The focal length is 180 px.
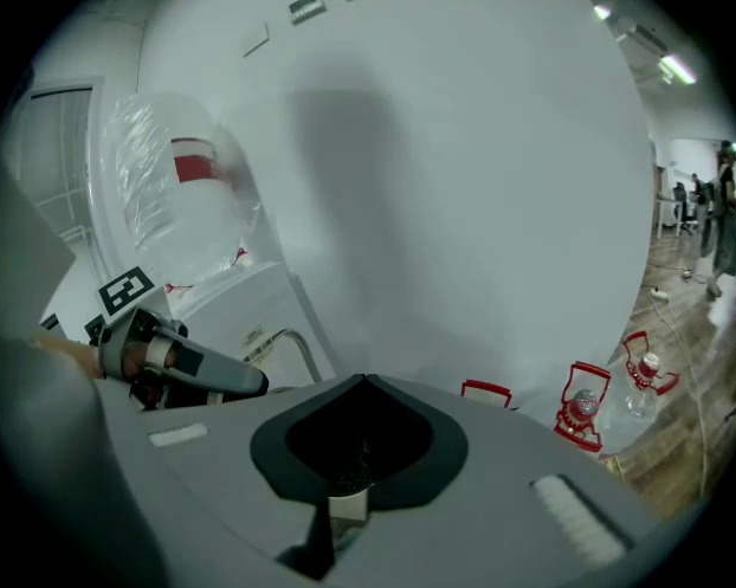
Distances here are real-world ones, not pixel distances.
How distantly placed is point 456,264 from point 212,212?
48.6 cm

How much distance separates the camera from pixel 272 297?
1.187ft

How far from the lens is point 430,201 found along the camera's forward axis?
0.286 m

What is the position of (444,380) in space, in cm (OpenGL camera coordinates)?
(24.1, -27.6, -51.1)

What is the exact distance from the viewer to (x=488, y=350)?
0.415 m

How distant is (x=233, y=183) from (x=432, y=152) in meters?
0.408

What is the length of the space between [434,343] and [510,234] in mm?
312

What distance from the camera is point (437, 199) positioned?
11.06 inches

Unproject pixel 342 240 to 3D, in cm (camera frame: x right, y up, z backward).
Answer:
(-5.4, 11.2, -36.5)

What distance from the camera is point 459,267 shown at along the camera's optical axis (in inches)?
13.05

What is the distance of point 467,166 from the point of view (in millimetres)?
238

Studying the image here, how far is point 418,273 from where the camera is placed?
14.20 inches

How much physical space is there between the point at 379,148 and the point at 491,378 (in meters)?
0.669

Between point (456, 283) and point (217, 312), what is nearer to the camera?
point (217, 312)

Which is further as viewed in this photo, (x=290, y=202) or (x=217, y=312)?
(x=290, y=202)

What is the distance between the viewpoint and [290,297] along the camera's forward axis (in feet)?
1.342

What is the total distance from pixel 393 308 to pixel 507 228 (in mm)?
292

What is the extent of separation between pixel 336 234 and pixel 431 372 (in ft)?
1.537

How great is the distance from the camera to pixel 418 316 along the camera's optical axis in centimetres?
41.4

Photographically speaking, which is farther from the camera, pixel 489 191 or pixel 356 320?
pixel 356 320

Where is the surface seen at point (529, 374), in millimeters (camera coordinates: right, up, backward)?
(511, -260, -422)
